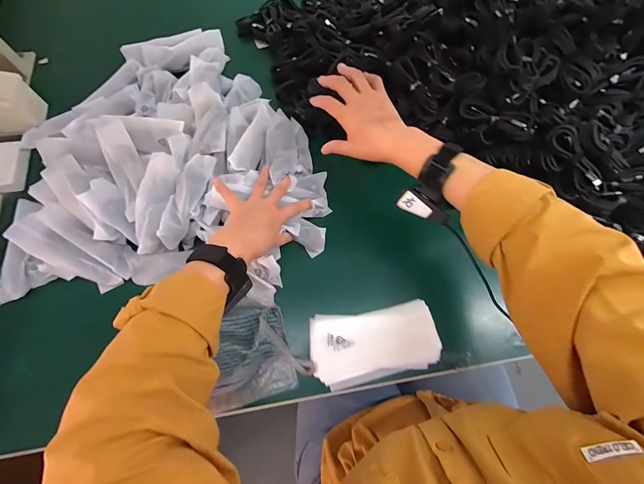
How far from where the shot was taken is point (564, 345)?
0.256m

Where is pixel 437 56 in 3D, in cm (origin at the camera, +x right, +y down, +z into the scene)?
(18.7, -29.8, 46.5)

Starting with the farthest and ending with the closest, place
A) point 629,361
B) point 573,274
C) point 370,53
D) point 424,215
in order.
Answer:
1. point 370,53
2. point 424,215
3. point 573,274
4. point 629,361

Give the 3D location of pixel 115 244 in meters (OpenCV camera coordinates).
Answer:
(-0.312, 0.004, 0.436)

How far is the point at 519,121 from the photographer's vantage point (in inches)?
17.56

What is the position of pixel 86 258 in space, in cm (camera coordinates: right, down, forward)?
(-33.6, 2.3, 41.2)

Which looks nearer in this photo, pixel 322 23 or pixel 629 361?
pixel 629 361

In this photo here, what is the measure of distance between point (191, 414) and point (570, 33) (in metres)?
0.714

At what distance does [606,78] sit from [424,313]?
49.5 cm

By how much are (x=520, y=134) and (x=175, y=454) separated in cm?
57.4

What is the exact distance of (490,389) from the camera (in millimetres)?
494

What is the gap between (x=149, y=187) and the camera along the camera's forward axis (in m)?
0.416

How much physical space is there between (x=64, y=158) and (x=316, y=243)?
0.400 m

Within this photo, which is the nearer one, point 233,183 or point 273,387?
point 273,387

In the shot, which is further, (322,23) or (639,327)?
(322,23)

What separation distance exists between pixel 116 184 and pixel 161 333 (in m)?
0.314

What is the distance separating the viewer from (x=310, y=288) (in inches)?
20.99

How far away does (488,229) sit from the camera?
31.7 cm

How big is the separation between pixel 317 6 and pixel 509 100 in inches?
17.90

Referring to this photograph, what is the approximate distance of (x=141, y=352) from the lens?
0.746 ft

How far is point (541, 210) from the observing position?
0.931ft

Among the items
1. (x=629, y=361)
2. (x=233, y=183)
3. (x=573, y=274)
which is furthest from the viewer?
(x=233, y=183)

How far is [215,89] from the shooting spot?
53.5cm
